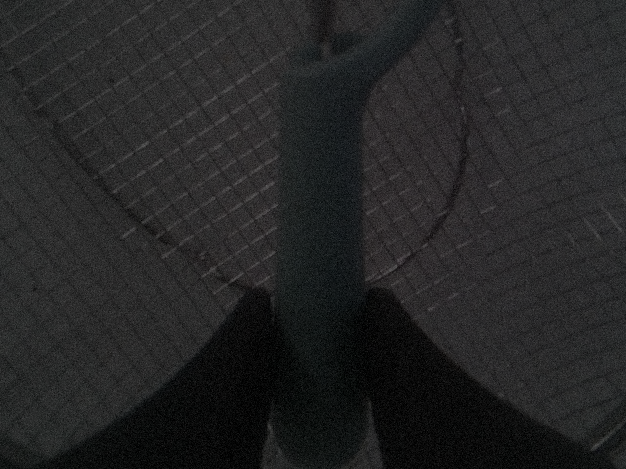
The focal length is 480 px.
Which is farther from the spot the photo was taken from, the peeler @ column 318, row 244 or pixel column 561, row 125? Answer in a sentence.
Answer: In terms of distance to the camera, between the peeler @ column 318, row 244 and pixel column 561, row 125 the larger belongs to pixel column 561, row 125.
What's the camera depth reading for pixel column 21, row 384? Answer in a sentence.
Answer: From where the picture was taken, pixel column 21, row 384 is about 168 millimetres away.
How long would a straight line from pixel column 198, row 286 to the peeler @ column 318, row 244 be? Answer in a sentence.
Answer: The direct distance between pixel column 198, row 286 and the peeler @ column 318, row 244 works out to 78 millimetres.
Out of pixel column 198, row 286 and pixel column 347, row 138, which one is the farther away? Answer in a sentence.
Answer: When pixel column 198, row 286 and pixel column 347, row 138 are compared by camera distance, the farther is pixel column 198, row 286.
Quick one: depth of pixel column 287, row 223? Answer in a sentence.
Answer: From where the picture was taken, pixel column 287, row 223 is about 105 millimetres away.
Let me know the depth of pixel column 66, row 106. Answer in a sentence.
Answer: From the lens, pixel column 66, row 106 is about 150 millimetres away.
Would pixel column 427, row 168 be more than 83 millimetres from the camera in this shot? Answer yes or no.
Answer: yes
